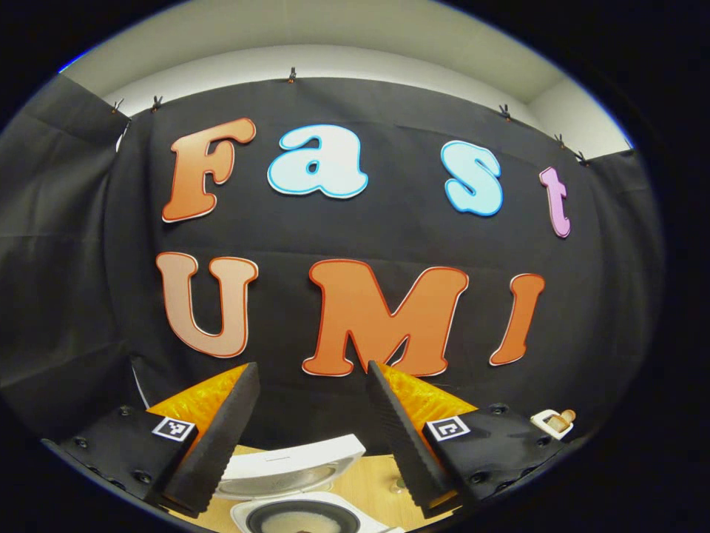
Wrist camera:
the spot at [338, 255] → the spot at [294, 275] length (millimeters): 105
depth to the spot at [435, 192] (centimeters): 52
